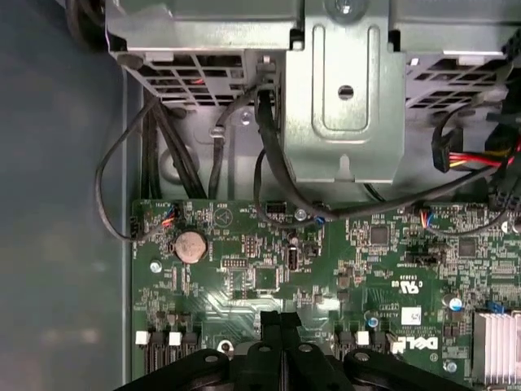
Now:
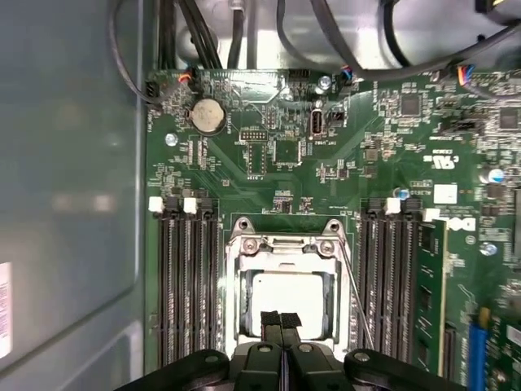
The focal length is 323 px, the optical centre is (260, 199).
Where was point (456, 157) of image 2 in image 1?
[420, 282]
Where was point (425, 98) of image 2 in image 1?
[392, 228]
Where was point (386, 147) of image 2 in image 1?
[357, 274]
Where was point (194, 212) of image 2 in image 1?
[178, 344]
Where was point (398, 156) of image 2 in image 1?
[368, 282]
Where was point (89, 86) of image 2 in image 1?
[77, 261]
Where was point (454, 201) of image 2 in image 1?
[419, 322]
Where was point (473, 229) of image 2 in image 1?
[436, 347]
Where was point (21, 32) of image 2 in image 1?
[16, 269]
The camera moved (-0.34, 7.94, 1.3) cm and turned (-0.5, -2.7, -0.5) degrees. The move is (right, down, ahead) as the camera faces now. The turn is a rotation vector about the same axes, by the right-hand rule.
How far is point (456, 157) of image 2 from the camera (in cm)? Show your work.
Same point in image 1: (420, 282)
Lens distortion: small
Corrected for the turn = (420, 282) rotated by (0.5, 2.7, 0.5) degrees = (438, 283)
Parallax in y = 283 - 157 = 126 px
Pixels from centre = 283 - 199 = 84 px
Depth = (focal length * move down - pixels from centre * move ahead) / parallax = (323 * 7.94 - 84 * 1.3) / 126 = (2564.62 - 109.2) / 126 = 2455.42 / 126 = 19.5 cm
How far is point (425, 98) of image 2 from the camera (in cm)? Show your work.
Same point in image 1: (392, 228)
Lens distortion: small
Corrected for the turn = (392, 228) rotated by (0.5, 2.7, 0.5) degrees = (410, 227)
Parallax in y = 227 - 98 = 129 px
Pixels from centre = 227 - 199 = 28 px
Depth = (focal length * move down - pixels from centre * move ahead) / parallax = (323 * 7.94 - 28 * 1.3) / 129 = (2564.62 - 36.4) / 129 = 2528.22 / 129 = 19.6 cm
